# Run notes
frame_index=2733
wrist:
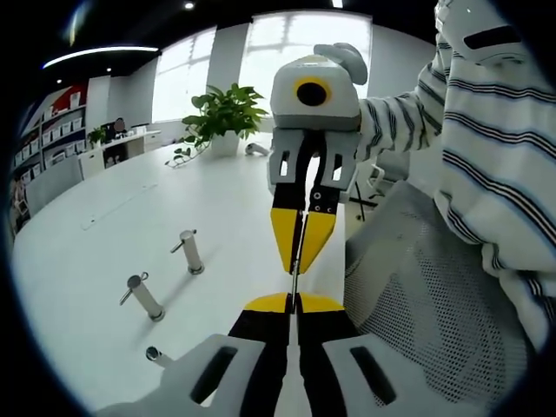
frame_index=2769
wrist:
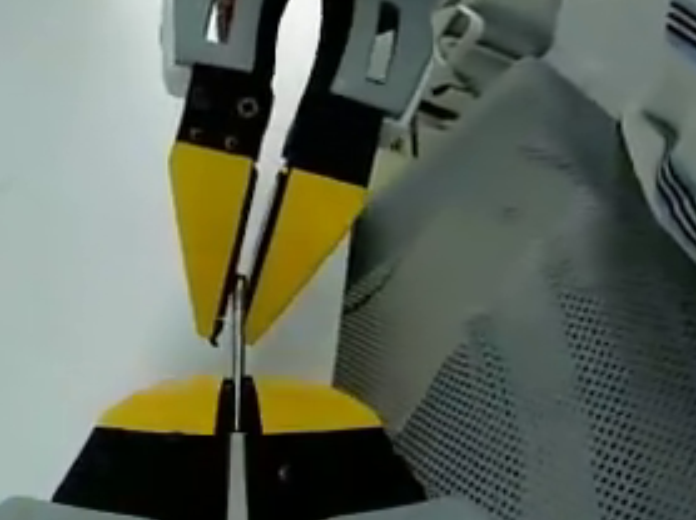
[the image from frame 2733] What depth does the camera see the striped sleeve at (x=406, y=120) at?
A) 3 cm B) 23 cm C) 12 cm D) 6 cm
B)
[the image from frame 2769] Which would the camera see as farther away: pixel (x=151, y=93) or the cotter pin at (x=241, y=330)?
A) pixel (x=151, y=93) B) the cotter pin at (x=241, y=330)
A)
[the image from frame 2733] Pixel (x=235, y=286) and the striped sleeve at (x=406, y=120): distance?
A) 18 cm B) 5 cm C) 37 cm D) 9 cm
C)
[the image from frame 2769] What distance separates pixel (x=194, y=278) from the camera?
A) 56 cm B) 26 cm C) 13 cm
C)
